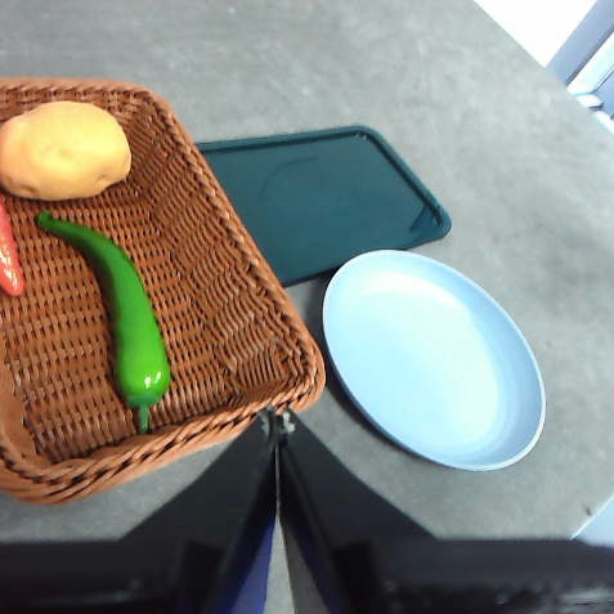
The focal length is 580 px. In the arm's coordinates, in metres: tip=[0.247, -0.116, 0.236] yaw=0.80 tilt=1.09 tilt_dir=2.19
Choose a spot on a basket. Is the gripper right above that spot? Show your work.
Basket: pixel (229, 322)
Where the gripper would land: below the image
Error right in the image ≈ 0.032 m
Error up in the image ≈ 0.186 m
Image right, in the arm's axes = (cos(yaw), sin(yaw)) = (cos(0.80), sin(0.80)) = (0.697, 0.717)
Image up, in the arm's axes = (-sin(yaw), cos(yaw)) = (-0.717, 0.697)
Move = error right × image right + error up × image up = 0.032 × (0.697, 0.717) + 0.186 × (-0.717, 0.697) = (-0.111, 0.153) m
Target = tip + move = (0.247, -0.116) + (-0.111, 0.153) = (0.136, 0.037) m
Length of the move = √((-0.111)² + 0.153²) = 0.189 m
Lined up (within 0.02 m)? 0.189 ≥ 0.02, so no
